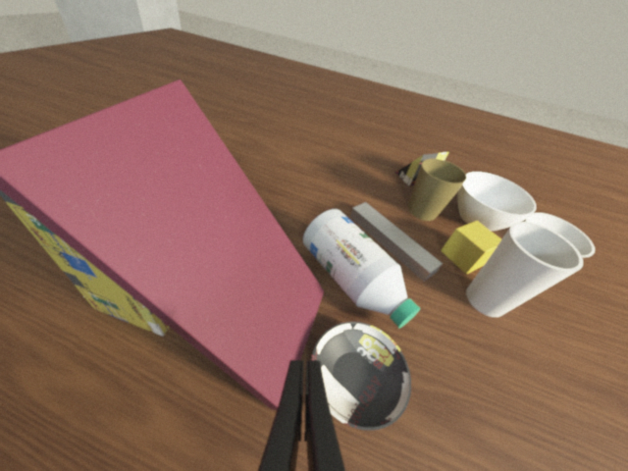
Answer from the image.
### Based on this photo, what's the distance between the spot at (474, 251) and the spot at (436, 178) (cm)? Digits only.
11.5

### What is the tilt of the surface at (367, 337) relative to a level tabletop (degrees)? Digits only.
43

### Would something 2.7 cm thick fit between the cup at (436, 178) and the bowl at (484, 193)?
No.

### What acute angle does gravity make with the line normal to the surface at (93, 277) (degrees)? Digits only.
90

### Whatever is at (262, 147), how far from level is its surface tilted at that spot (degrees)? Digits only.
0

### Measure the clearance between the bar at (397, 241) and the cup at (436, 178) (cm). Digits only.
6.8

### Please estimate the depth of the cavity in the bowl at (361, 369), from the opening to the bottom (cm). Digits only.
1.9

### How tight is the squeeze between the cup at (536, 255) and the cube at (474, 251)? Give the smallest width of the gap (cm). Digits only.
1.2

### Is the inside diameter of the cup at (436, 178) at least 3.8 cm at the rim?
Yes.

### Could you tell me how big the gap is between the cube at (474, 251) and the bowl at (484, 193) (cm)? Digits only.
3.2

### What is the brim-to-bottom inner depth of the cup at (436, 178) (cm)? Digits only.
7.6

